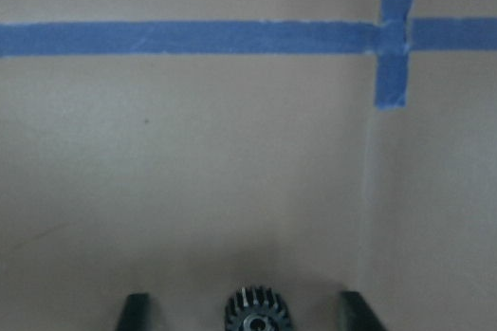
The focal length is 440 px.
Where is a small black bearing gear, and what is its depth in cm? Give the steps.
Location: (257, 316)
Endpoints: (225, 322), (290, 322)
Size in the image = 290 − 225 = 65 px
Real size ≈ 2.1 cm
Distance = focal length × real size ÷ size in the image = 440 × 2.1 ÷ 65 = 14.2 cm
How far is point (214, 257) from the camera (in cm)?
14.7
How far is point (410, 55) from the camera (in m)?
0.136
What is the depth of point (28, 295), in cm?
14.9
